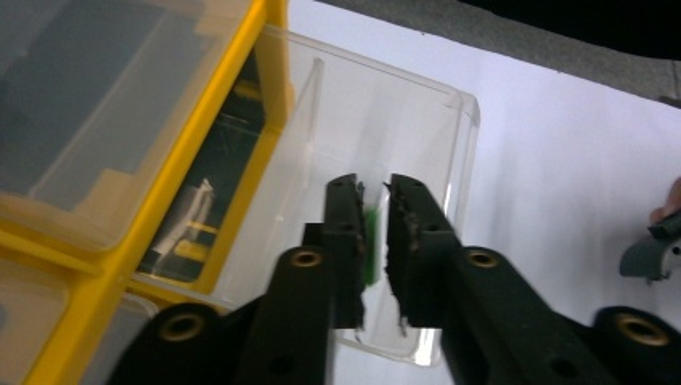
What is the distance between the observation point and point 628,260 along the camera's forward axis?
14.8 centimetres

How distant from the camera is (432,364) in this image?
0.11 meters

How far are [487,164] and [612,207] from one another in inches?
3.95

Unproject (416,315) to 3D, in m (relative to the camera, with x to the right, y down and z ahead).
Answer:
(0.019, 0.030, 0.085)

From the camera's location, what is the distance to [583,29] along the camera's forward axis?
1147 millimetres

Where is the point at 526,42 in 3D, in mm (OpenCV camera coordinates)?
(639, -520, 1193)

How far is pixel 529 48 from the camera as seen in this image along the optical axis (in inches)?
46.55

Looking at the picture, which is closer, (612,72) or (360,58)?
(360,58)

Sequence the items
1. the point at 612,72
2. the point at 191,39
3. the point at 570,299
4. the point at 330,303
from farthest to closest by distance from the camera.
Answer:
1. the point at 612,72
2. the point at 570,299
3. the point at 191,39
4. the point at 330,303

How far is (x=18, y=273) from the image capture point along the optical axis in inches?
2.88

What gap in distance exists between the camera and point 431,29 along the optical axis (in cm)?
116.3

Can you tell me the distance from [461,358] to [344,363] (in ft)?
0.49

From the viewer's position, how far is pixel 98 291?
93 mm

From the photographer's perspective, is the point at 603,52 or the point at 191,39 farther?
the point at 603,52

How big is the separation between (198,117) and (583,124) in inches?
12.19

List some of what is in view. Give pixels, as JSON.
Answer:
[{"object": "clear drawer", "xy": [378, 151]}]

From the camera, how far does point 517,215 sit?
252 millimetres

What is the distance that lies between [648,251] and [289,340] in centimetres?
15.9
